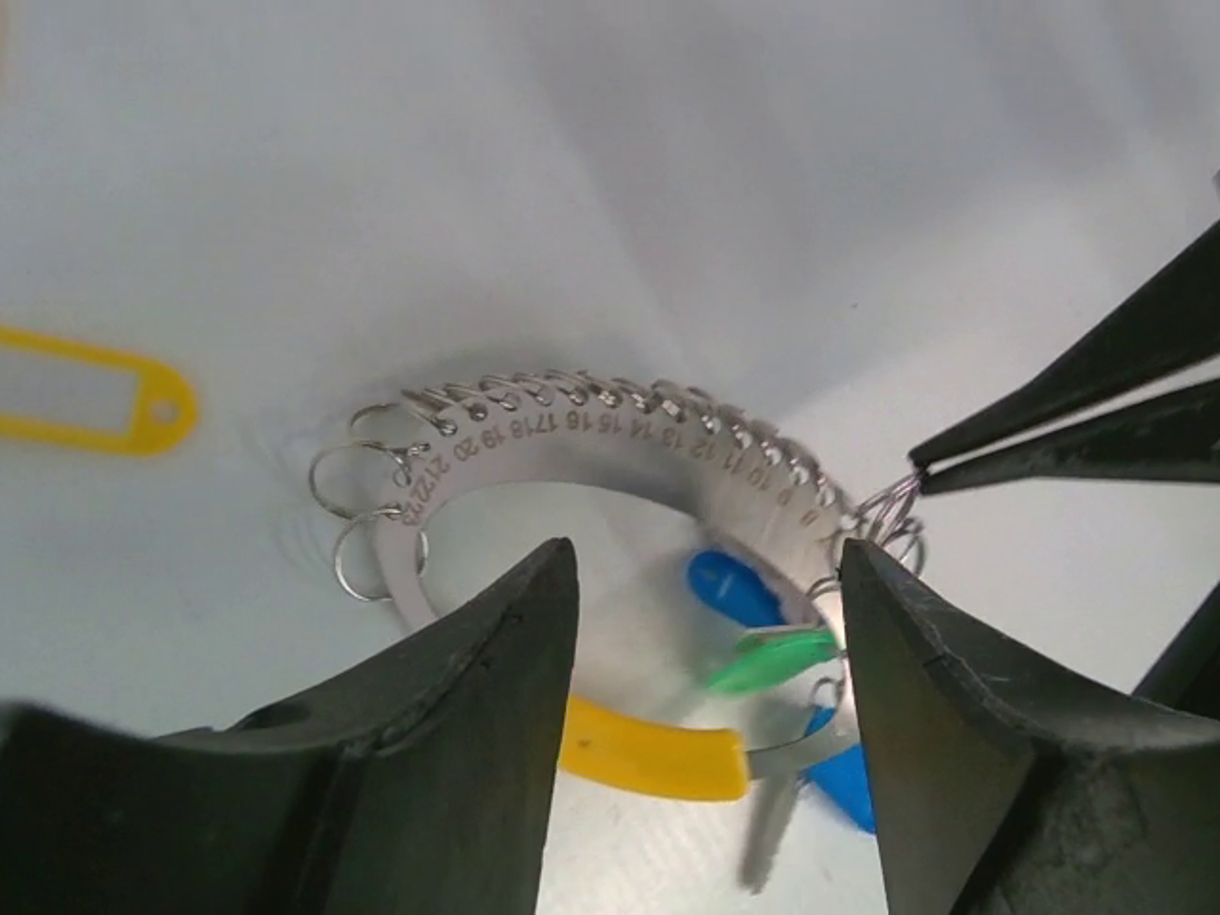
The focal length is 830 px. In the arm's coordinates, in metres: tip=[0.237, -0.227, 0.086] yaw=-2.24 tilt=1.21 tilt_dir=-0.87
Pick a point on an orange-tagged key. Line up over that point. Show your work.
Orange-tagged key: at (14, 382)
Going straight down, the gripper lands at: (570, 604)
Error right in the image ≈ -0.123 m
Error up in the image ≈ 0.040 m
Image right, in the arm's axes = (cos(yaw), sin(yaw)) = (cos(-2.24), sin(-2.24)) = (-0.620, -0.784)
Image up, in the arm's axes = (-sin(yaw), cos(yaw)) = (0.784, -0.620)
Move = error right × image right + error up × image up = -0.123 × (-0.620, -0.784) + 0.040 × (0.784, -0.620) = (0.108, 0.072) m
Goal = tip + move = (0.237, -0.227) + (0.108, 0.072) = (0.345, -0.155) m
Length of the move = √(0.108² + 0.072²) = 0.130 m
Lined up before the move (within 0.02 m)? 0.130 ≥ 0.02, so no
